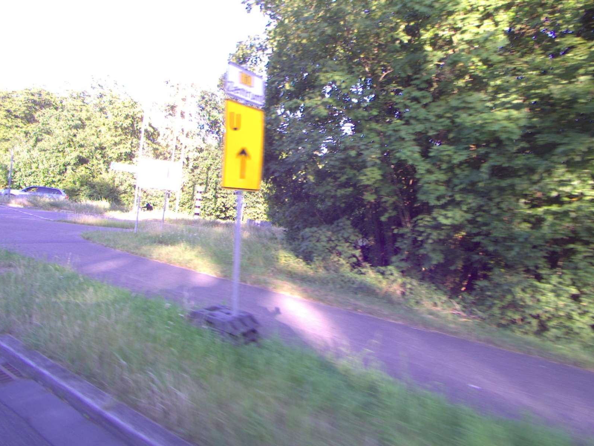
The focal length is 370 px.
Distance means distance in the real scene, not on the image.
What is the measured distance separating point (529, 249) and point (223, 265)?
6.55 meters

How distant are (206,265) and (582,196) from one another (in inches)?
308

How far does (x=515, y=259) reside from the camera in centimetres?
640

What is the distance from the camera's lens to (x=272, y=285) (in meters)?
7.51

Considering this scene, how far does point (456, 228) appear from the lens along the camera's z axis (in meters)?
8.00

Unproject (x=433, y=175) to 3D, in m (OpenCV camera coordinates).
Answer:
(2.64, -0.87, 7.03)

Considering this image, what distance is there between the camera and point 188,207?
5186 centimetres

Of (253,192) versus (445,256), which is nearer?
(253,192)

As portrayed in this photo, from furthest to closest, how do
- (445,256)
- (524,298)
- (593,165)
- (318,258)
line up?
(318,258)
(445,256)
(524,298)
(593,165)

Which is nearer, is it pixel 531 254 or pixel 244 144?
pixel 244 144

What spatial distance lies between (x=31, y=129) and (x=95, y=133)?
9061 mm

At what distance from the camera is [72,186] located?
4535 cm

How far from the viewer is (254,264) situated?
9735 mm

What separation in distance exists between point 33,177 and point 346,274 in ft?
160

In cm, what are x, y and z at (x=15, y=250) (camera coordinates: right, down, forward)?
(-587, 56, 783)

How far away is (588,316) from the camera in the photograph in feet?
17.9

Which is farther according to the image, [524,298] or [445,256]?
[445,256]

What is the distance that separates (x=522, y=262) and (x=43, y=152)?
5918 centimetres

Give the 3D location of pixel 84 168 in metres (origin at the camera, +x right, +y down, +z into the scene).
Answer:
(-26.85, -6.59, 47.44)

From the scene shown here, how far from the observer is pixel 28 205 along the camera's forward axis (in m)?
24.7

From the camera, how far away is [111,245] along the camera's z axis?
35.2ft

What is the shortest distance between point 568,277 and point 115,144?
61360mm

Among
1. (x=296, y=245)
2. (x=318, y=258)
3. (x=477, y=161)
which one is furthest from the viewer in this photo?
(x=296, y=245)
